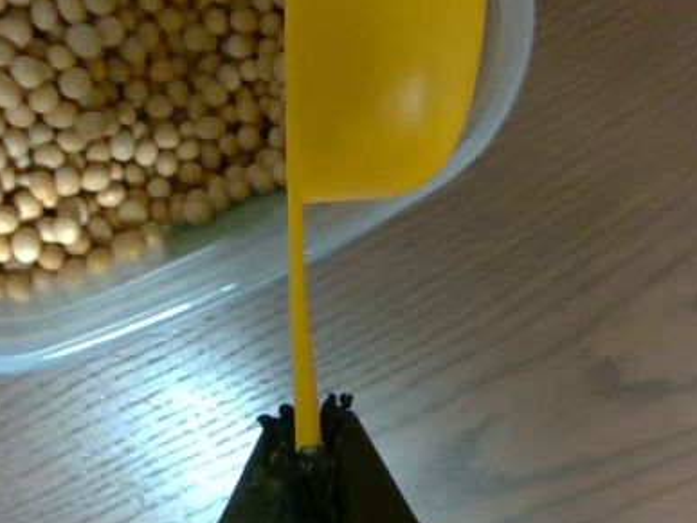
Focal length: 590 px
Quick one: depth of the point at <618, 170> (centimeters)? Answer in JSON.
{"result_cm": 23.0}
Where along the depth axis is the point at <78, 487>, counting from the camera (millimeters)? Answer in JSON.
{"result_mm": 208}
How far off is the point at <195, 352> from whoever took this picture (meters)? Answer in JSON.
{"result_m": 0.206}
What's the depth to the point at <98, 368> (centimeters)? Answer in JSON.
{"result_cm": 19.8}
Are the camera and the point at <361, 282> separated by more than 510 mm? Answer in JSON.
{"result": false}
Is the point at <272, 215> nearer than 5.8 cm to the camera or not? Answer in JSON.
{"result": false}
